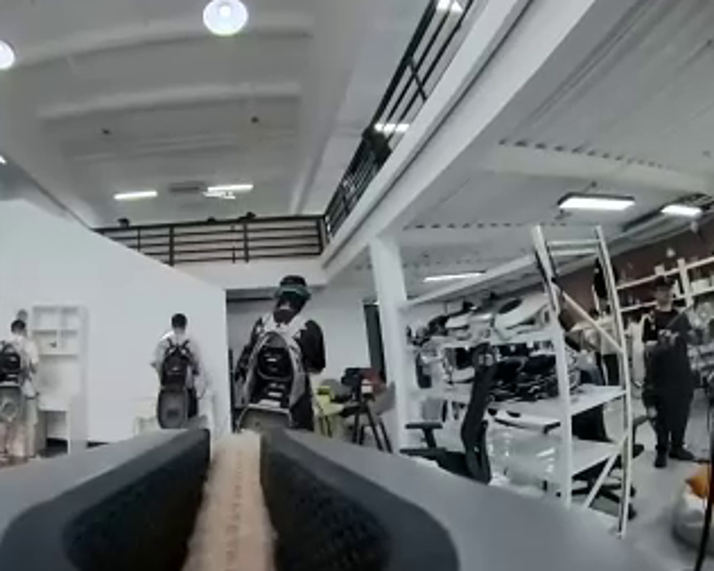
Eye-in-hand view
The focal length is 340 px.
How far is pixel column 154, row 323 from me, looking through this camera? The picture puts pixel column 154, row 323 at a depth of 3.73 metres.
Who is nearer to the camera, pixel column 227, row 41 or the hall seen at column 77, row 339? Comparing how far pixel column 227, row 41 and the hall seen at column 77, row 339 are from the camera, the nearer is the hall seen at column 77, row 339.
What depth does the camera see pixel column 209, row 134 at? Along the camera's viewing axis, pixel column 209, row 134 is 6.51 metres out.
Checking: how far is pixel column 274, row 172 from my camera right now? The z-distance from the camera to pixel column 274, row 172 is 8.52 metres.
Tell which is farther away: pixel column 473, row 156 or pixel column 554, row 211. Of the two, pixel column 473, row 156 and pixel column 554, row 211, the farther is pixel column 554, row 211.
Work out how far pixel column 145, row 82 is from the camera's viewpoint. Seen from the camera, pixel column 145, row 82 lies at a depth of 4.72 metres.
